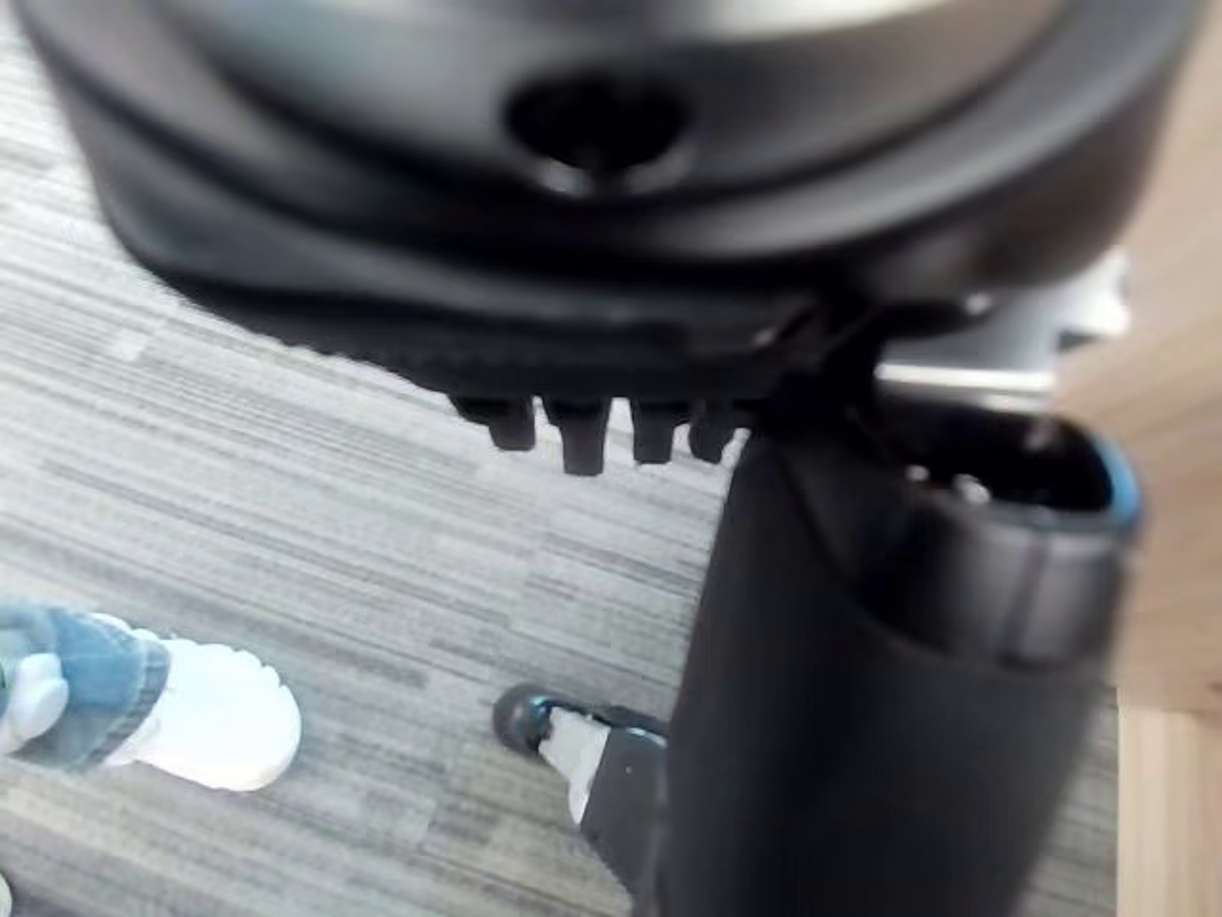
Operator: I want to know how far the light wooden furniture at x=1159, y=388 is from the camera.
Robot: 26.2 centimeters
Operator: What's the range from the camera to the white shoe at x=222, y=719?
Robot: 47.3 centimeters
